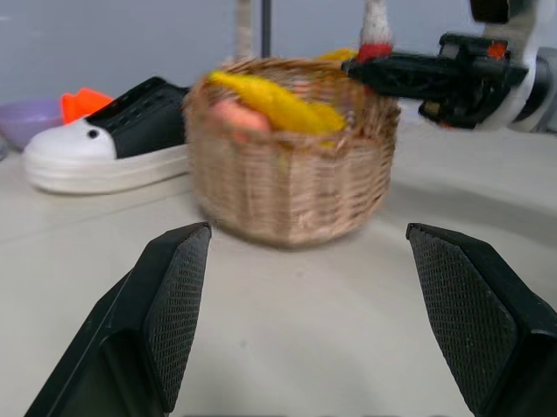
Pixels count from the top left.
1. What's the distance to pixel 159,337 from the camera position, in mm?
64 millimetres
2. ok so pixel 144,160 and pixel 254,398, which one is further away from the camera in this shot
Pixel 144,160
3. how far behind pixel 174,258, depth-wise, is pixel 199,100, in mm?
203 millimetres
